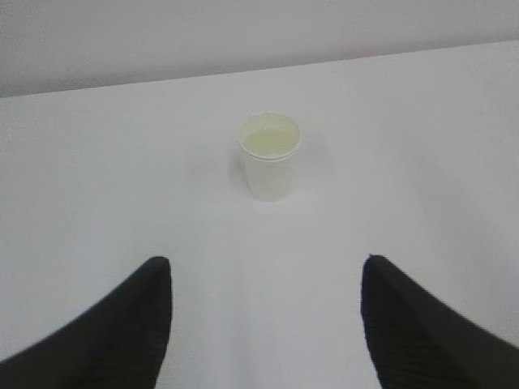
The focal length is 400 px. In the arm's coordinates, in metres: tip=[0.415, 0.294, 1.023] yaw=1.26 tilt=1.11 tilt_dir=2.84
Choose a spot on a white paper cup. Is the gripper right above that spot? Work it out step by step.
White paper cup: pixel (269, 169)
Where the gripper would land: below the image
Error right in the image: about 0.004 m
Error up in the image: about 0.231 m
Image right, in the arm's axes = (cos(yaw), sin(yaw)) = (cos(1.26), sin(1.26)) = (0.306, 0.952)
Image up, in the arm's axes = (-sin(yaw), cos(yaw)) = (-0.952, 0.306)
Move = error right * image right + error up * image up = 0.004 * (0.306, 0.952) + 0.231 * (-0.952, 0.306) = (-0.219, 0.074) m
New position = tip + move = (0.415, 0.294) + (-0.219, 0.074) = (0.196, 0.368) m
Distance to move = sqrt((-0.219)^2 + 0.074^2) = 0.231 m
Lined up (within 0.02 m)? 0.231 >= 0.02, so no
